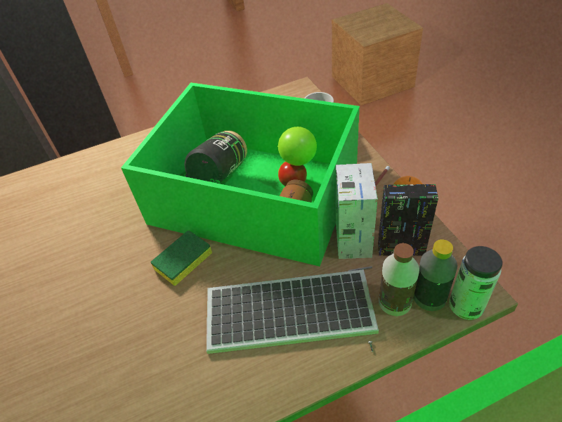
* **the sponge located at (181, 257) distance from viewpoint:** 95.4cm
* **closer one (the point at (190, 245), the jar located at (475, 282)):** the jar located at (475, 282)
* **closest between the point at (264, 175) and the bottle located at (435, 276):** the bottle located at (435, 276)
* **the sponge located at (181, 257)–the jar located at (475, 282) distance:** 54.2cm
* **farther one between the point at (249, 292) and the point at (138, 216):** the point at (138, 216)
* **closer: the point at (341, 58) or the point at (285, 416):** the point at (285, 416)
